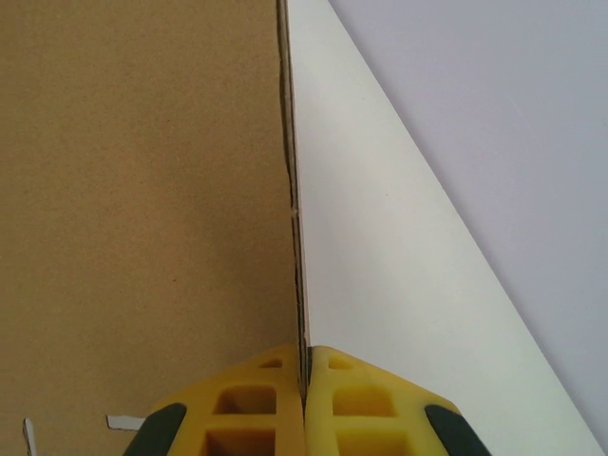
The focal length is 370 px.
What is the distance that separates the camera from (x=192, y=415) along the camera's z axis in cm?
6.2

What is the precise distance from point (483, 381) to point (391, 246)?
0.529ft

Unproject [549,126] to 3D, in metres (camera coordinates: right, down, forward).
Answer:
(0.243, -0.101, 0.367)

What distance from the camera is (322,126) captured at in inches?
15.37

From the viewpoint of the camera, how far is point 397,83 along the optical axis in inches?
18.91

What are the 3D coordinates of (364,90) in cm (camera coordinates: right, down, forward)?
(7.3, -17.1, 46.4)

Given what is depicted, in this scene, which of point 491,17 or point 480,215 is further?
point 480,215

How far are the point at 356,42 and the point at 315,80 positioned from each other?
138 millimetres

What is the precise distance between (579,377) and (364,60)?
0.470 m

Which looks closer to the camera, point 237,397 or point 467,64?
point 237,397

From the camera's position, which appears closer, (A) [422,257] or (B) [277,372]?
(B) [277,372]

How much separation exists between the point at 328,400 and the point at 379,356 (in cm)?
26.0

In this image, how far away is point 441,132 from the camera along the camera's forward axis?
0.457 meters

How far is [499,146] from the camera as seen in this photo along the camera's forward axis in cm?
40.9

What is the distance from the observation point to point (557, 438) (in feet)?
1.284

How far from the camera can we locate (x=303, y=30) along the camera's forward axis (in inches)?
17.50

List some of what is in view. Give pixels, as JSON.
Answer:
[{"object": "paper box", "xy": [142, 190]}]

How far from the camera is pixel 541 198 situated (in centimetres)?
39.2
